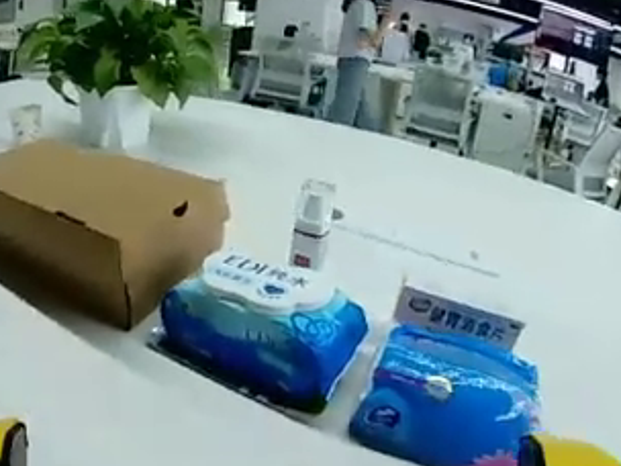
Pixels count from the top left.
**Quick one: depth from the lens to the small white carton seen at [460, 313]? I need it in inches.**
About 13.8 inches.

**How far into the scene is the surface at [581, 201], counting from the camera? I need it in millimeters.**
About 940 millimeters.

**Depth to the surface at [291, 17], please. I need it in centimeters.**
About 525.9 centimeters.

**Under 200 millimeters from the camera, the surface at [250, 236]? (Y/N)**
N.

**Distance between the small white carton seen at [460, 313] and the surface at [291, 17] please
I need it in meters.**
About 5.735 meters.

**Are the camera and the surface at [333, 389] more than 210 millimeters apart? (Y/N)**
Y.

